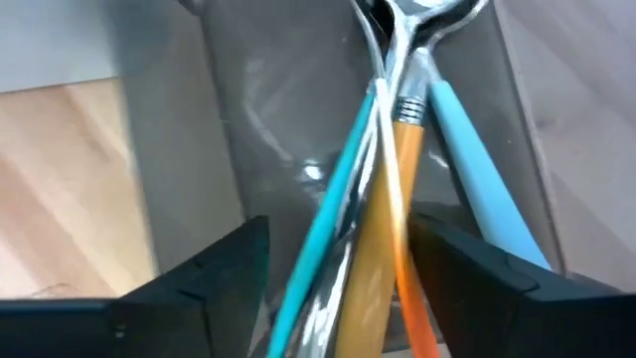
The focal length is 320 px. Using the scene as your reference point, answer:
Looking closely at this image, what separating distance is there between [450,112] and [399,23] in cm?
3.8

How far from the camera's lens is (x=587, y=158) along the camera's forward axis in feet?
0.426

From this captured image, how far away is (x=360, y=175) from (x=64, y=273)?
14.4 cm

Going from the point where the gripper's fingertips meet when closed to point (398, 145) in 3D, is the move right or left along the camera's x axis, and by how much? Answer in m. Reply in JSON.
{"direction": "right", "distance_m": 0.018}

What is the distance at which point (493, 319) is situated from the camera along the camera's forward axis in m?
0.071

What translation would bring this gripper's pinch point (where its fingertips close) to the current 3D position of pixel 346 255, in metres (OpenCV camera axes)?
(0.000, 0.008, 0.001)

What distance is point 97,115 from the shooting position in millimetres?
148

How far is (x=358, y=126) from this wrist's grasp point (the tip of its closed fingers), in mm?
37

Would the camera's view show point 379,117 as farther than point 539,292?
Yes

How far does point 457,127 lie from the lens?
4.76 inches

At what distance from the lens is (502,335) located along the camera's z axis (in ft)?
0.225

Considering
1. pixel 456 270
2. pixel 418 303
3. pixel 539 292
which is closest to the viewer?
pixel 539 292

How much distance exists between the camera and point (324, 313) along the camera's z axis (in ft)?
0.353

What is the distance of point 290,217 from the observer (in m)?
0.140

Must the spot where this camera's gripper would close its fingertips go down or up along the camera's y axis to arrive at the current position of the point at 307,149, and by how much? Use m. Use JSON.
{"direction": "up", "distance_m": 0.030}

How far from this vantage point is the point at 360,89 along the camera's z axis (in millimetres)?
138

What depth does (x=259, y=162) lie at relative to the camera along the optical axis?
0.141 m

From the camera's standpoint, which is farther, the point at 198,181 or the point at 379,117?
the point at 198,181

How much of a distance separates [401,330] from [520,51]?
12.3 centimetres

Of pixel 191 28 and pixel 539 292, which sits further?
pixel 191 28

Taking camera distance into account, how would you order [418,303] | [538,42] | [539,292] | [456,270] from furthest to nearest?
1. [538,42]
2. [418,303]
3. [456,270]
4. [539,292]

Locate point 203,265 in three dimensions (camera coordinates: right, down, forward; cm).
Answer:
(-2.5, 1.9, 7.1)

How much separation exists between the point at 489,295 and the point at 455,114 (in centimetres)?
7.1

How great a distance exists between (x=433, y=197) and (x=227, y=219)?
88 mm

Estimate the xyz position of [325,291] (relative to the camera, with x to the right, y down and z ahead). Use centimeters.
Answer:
(0.3, 3.9, 10.9)

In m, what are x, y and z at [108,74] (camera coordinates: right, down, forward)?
(-0.095, -0.047, 0.147)

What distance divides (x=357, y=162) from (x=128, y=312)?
0.280 ft
